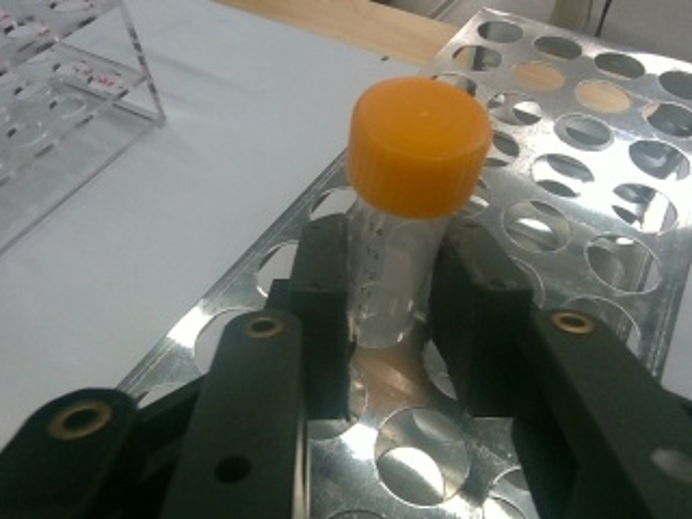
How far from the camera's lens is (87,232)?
22.3 centimetres

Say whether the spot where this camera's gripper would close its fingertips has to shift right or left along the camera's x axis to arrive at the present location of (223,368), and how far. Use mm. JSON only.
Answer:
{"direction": "left", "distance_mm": 27}

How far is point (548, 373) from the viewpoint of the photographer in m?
0.07

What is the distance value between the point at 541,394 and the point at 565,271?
59 mm

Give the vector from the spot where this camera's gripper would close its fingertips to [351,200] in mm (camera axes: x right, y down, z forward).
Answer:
(-10, -23, 22)

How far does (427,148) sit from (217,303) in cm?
7.4

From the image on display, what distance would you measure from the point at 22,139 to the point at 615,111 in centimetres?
24.6

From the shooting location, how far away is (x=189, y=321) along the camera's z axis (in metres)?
0.11

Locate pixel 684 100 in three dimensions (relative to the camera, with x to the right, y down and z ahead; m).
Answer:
(0.120, -0.056, 0.162)

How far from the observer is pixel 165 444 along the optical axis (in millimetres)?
62

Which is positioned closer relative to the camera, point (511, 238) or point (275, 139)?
point (511, 238)

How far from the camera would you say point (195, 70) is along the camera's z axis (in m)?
0.30

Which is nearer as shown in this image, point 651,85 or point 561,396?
point 561,396

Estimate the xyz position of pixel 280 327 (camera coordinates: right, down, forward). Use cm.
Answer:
(-1.0, 1.0, 6.9)

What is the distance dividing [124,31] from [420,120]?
345 mm

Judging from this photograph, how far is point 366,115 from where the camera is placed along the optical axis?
2.41 inches

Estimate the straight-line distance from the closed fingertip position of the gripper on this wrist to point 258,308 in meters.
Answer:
0.03

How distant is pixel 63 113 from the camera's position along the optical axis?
0.23 m

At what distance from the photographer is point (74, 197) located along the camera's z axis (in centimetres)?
23.5

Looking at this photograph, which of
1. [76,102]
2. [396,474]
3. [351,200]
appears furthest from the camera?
[76,102]

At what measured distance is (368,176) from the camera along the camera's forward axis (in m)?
0.06

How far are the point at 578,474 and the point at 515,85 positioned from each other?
0.15m

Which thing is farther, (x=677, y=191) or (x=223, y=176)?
(x=223, y=176)

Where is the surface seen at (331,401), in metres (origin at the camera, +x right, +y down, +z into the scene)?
(-0.002, 0.022, 0.074)

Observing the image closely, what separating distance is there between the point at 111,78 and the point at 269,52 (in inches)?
4.26

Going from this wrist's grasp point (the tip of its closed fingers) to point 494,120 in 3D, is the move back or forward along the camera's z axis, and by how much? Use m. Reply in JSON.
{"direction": "forward", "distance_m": 0.043}

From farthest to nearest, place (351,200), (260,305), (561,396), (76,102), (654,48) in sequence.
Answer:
(654,48), (76,102), (351,200), (260,305), (561,396)
